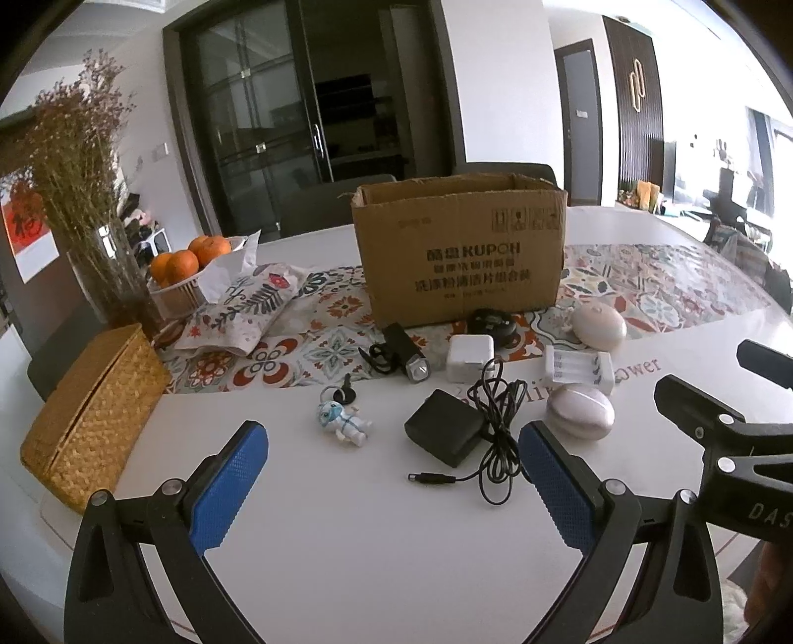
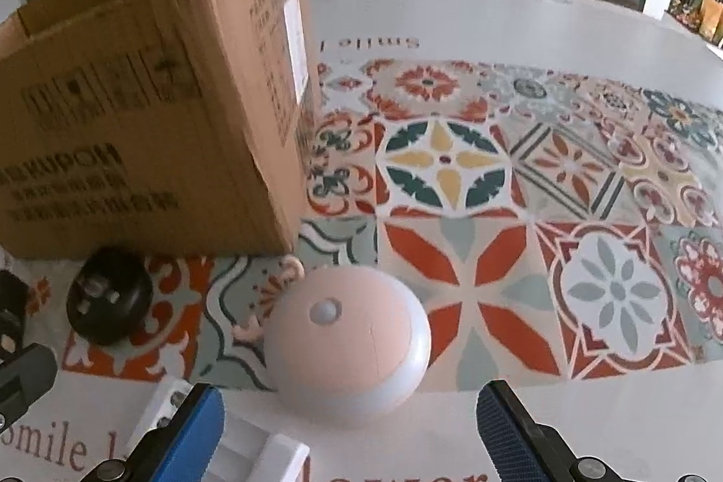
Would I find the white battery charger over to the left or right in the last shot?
Left.
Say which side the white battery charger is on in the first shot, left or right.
Right.
